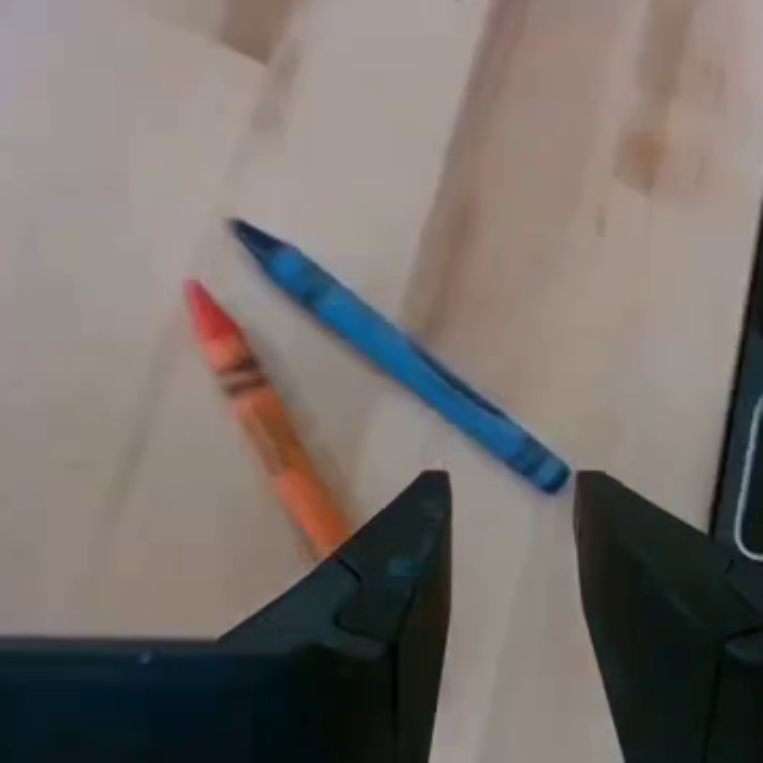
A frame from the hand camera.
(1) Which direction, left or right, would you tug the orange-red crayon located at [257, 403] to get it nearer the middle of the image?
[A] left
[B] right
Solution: [B] right
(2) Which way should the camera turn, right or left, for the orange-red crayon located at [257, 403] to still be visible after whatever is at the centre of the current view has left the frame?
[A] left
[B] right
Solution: [A] left
